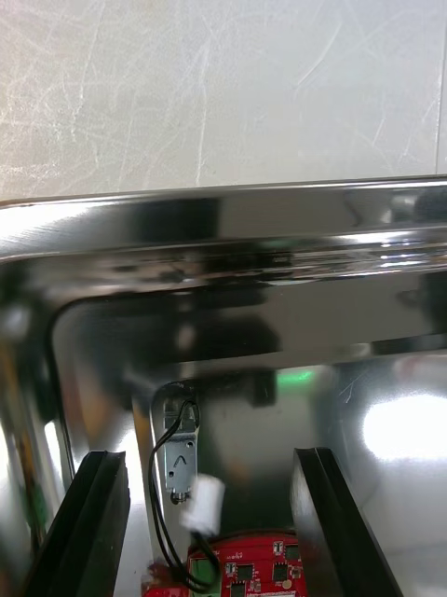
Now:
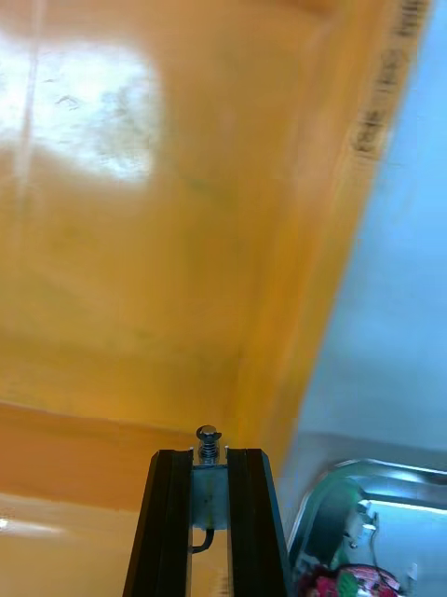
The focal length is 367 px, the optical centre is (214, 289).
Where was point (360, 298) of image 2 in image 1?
out of view
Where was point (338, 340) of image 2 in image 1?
out of view
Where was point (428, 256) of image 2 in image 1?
out of view
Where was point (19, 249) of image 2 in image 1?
out of view
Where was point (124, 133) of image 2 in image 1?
out of view
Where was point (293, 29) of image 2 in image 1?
out of view
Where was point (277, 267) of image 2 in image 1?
out of view
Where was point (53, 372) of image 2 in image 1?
out of view
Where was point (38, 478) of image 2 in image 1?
out of view
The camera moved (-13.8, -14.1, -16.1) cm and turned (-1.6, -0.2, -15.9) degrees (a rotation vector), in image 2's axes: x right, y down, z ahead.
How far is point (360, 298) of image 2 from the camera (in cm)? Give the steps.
Match in image 1: out of view, so can't triangulate
Estimated depth ≈ 23.7 cm
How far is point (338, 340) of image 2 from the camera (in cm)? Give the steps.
Match in image 1: out of view, so can't triangulate
Estimated depth ≈ 24.5 cm
